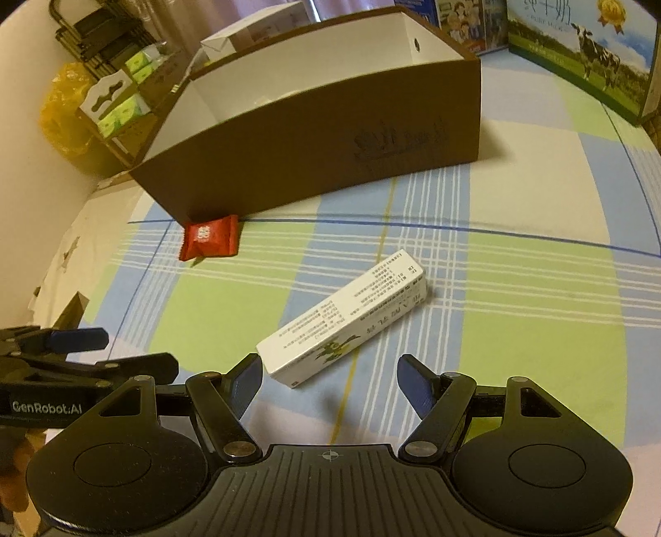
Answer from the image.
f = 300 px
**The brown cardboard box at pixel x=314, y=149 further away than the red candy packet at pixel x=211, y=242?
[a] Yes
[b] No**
b

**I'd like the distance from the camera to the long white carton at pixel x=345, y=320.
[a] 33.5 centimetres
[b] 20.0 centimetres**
b

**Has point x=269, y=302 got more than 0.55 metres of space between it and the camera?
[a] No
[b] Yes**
a

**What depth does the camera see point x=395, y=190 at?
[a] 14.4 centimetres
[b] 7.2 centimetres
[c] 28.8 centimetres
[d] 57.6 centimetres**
c

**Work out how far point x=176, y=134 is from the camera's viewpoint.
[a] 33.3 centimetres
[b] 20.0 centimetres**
a

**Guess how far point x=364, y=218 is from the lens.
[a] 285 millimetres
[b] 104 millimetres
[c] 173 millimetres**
a

